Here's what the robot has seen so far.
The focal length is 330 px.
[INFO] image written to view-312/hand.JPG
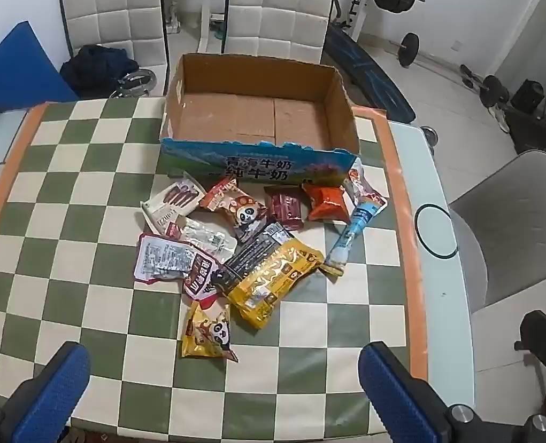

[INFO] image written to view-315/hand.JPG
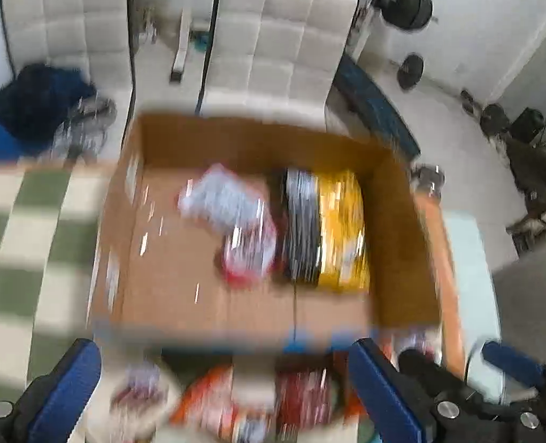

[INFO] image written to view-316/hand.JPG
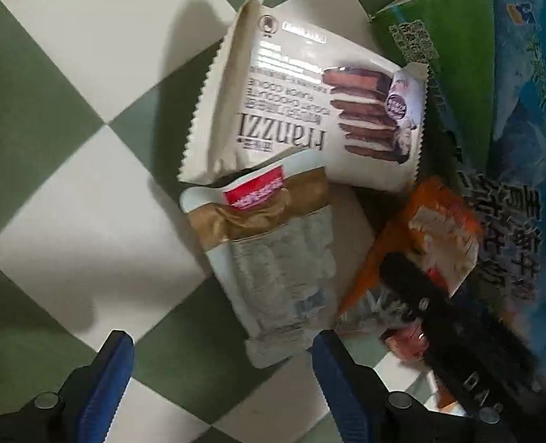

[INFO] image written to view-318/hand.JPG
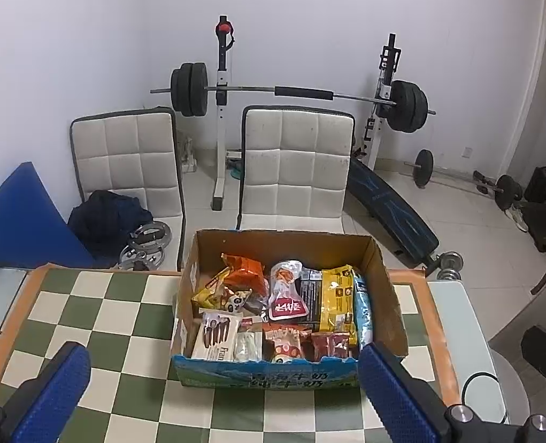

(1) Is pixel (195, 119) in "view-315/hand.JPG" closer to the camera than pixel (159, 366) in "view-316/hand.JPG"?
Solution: No
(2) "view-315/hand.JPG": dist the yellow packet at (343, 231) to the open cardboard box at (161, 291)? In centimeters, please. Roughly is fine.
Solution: 23 cm
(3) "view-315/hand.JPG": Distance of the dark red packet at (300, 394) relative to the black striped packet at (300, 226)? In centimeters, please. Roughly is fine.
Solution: 20 cm
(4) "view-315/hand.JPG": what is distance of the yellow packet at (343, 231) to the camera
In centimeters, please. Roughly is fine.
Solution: 40 cm
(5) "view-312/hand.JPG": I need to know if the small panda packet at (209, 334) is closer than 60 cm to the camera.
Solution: Yes
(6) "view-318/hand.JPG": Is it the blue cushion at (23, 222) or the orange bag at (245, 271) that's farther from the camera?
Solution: The blue cushion
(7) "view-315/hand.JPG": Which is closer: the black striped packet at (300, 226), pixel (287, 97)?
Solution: The black striped packet at (300, 226)
